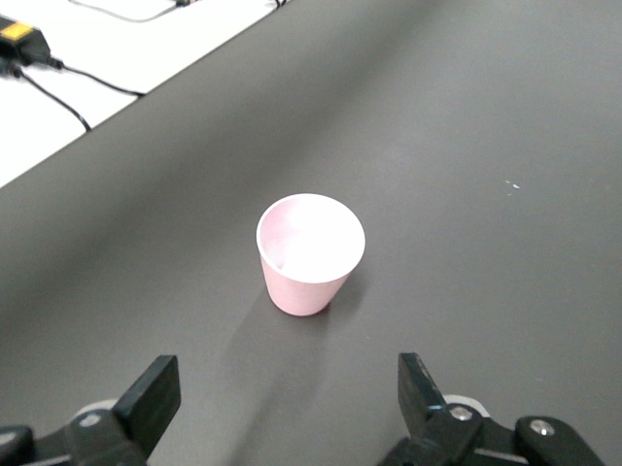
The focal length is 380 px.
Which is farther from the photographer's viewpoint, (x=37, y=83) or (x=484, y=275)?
(x=37, y=83)

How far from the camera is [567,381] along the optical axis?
31.1 cm

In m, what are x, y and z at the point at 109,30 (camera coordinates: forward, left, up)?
(0.528, 0.290, 0.293)

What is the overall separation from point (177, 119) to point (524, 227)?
16.05 inches

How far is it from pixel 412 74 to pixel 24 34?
0.500 m

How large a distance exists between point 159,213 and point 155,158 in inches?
2.93

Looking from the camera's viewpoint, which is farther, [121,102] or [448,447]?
[121,102]

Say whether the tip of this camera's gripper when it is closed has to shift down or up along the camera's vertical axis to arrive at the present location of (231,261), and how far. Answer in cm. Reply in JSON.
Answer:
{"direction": "up", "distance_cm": 4.0}

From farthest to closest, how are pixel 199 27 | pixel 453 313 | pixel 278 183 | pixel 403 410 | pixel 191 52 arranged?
pixel 199 27, pixel 191 52, pixel 278 183, pixel 453 313, pixel 403 410

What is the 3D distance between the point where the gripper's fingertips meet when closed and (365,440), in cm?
14.1

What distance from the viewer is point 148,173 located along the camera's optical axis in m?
0.384

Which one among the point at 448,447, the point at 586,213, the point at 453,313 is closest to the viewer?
the point at 448,447

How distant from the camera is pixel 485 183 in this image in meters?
0.439

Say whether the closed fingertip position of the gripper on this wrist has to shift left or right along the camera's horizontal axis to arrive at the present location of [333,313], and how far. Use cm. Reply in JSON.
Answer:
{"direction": "right", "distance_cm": 2.7}

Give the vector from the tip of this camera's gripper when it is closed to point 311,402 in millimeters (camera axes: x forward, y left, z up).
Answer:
(114, -8, -60)

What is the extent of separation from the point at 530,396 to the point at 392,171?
25.6 cm

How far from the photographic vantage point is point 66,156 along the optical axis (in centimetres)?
38.3

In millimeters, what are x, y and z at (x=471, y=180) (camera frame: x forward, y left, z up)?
(438, -184, 67)

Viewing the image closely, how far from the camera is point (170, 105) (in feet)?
1.472

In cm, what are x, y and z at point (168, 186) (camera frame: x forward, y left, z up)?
(37.7, 14.6, 5.1)

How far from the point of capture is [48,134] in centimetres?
39.9

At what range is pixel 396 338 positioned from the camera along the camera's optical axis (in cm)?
31.6

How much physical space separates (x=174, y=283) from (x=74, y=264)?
0.087 metres

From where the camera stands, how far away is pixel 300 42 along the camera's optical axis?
56.4 centimetres

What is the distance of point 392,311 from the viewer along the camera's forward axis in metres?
0.330

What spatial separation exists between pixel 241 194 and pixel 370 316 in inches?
6.91

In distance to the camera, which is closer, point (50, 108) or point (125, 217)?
point (125, 217)
